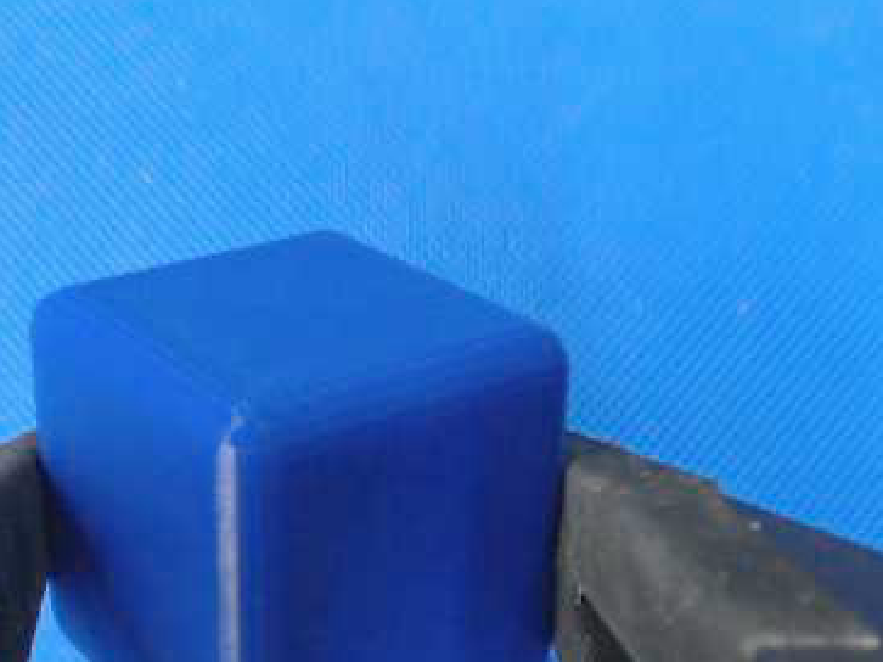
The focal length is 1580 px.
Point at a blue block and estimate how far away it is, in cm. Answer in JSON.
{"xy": [295, 500], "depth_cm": 10.7}
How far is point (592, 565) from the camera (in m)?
0.125
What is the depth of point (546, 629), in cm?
13.2
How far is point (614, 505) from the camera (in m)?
0.124
